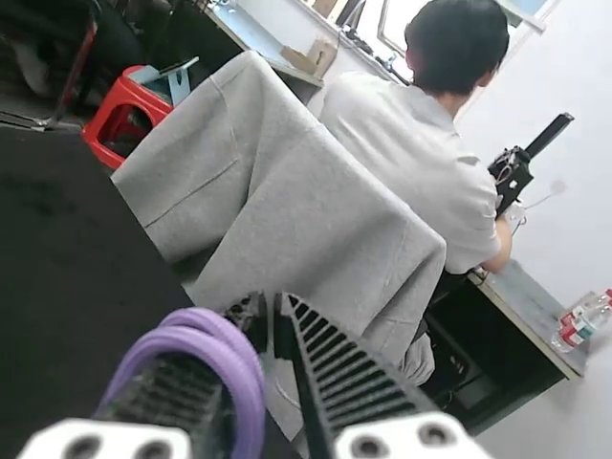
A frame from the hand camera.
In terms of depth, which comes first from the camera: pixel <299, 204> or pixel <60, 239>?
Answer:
pixel <60, 239>
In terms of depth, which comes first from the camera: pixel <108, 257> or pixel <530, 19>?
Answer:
pixel <108, 257>
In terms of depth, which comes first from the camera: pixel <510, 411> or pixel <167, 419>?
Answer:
pixel <167, 419>
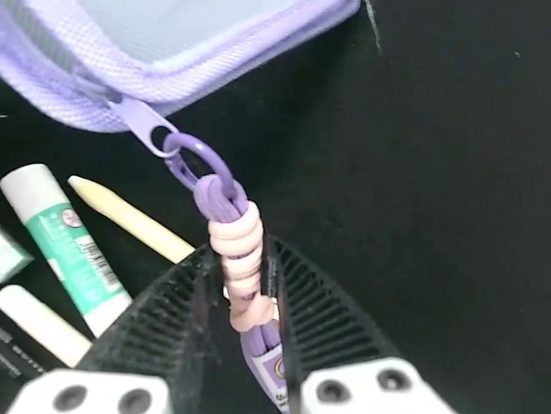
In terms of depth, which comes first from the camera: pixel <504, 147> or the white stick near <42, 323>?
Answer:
the white stick near <42, 323>
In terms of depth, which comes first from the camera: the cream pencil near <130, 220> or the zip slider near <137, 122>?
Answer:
the zip slider
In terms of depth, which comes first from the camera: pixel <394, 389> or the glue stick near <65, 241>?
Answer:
pixel <394, 389>
